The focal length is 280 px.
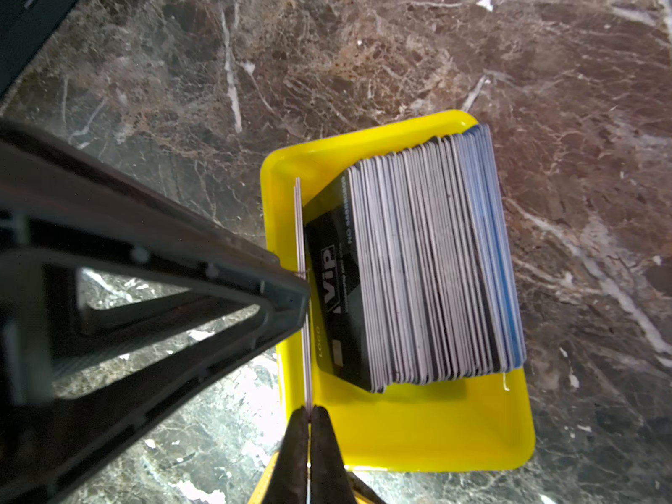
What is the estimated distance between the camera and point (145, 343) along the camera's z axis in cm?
8.3

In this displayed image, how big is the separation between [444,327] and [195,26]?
9.47 inches

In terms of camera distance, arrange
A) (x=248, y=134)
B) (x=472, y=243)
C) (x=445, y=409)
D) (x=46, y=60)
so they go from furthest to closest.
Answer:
(x=46, y=60)
(x=248, y=134)
(x=445, y=409)
(x=472, y=243)

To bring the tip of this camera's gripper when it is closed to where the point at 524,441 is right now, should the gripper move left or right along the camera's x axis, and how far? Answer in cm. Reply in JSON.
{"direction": "right", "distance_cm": 7.9}

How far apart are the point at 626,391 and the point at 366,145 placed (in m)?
0.160

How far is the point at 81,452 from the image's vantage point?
47 millimetres

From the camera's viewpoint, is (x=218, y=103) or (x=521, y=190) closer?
(x=521, y=190)

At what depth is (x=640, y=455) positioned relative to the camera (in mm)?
140

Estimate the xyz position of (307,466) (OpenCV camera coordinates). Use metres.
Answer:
(-0.007, 0.049, 0.067)

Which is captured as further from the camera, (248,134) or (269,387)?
(248,134)

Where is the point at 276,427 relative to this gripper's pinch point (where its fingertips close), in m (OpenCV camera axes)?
(-0.023, 0.041, 0.065)

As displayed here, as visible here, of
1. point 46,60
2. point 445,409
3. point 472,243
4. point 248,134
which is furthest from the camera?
point 46,60

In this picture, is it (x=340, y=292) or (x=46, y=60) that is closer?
(x=340, y=292)

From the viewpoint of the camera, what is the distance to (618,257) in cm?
15.1

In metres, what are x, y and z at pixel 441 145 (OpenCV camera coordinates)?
(0.041, -0.039, 0.118)

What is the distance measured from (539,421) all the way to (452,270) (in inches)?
3.73

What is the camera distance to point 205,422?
6.34 inches

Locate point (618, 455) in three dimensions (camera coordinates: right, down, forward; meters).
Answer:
(0.129, 0.088, 0.141)

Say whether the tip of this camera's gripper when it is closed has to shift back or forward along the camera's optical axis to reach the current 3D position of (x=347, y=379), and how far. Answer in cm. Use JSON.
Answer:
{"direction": "forward", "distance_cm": 3.1}

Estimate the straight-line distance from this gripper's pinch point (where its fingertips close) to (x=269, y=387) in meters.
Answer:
0.076

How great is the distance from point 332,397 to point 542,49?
0.678ft

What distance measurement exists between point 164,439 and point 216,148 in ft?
0.580

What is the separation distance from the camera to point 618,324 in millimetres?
147

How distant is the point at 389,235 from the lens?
0.380 ft

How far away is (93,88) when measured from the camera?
201mm

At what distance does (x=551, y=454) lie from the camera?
14.3 centimetres

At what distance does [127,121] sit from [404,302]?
0.224 metres
